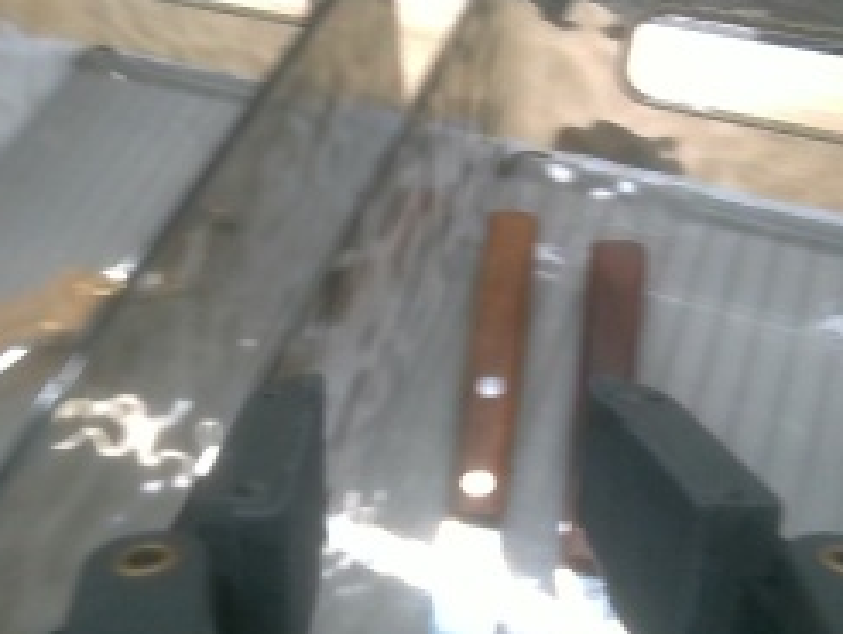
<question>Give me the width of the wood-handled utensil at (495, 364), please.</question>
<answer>0.6 inches</answer>
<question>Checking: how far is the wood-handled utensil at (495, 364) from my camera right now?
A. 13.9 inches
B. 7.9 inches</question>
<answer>B.</answer>
